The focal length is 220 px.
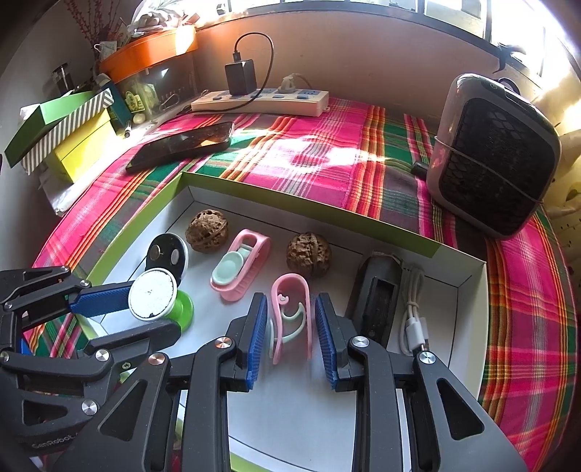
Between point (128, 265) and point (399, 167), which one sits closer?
point (128, 265)

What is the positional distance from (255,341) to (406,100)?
464 millimetres

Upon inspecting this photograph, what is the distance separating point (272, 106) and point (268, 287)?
29.5 cm

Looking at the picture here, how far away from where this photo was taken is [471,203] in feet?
0.462

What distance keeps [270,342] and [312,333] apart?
24 mm

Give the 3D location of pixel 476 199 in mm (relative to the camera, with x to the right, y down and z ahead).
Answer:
(157, -37, 136)

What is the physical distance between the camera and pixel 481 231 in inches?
6.13

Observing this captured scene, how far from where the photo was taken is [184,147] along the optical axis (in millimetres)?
243

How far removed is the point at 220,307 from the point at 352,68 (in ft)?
1.503

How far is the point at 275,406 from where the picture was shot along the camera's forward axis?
0.097m

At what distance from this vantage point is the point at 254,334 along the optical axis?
0.085 meters

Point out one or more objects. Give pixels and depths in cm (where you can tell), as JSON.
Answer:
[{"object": "phone", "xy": [185, 143], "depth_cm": 25.3}, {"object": "pink clip", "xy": [291, 309], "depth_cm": 12.1}, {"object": "power strip", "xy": [261, 100], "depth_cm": 30.3}, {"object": "small heater", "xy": [492, 156]}, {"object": "black holder", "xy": [379, 290], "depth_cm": 11.1}, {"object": "white cable", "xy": [414, 312]}]

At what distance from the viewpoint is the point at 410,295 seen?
4.78 inches

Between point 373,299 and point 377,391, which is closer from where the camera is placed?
point 377,391

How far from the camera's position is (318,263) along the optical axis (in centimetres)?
12.6

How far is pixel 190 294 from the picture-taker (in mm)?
139

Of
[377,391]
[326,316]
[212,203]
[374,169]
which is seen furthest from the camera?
[374,169]

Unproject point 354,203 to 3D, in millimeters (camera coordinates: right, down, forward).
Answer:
(56, -34, 181)
